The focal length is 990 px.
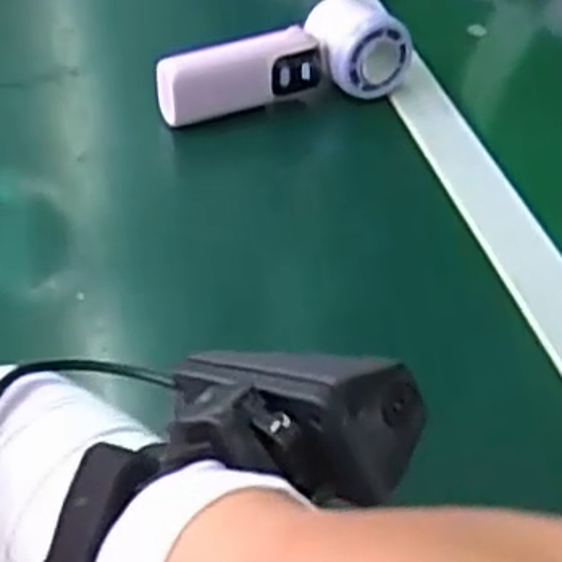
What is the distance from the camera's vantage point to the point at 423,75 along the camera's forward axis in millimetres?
684

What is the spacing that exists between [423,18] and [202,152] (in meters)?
0.374

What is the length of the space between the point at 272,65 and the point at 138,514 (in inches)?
17.20

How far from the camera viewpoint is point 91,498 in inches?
8.99

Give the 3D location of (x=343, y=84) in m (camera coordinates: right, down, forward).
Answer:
(0.041, -0.130, 0.646)

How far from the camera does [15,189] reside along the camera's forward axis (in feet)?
1.816

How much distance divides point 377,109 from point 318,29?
0.212 feet

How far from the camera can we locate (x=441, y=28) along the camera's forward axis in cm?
91.3

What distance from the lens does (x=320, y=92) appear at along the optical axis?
2.119 feet

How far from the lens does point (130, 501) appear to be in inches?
8.82

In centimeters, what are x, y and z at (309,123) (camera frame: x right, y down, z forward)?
(1.9, -10.4, 64.6)

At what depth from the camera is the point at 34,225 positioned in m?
0.535

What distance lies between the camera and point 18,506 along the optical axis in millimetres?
270

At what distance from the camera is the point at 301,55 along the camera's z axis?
0.624 metres

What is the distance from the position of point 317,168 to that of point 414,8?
34.3 cm

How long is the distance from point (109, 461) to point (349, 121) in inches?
17.41

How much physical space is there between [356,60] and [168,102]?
0.127m

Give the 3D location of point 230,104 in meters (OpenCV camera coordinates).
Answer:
(-0.032, -0.113, 0.623)
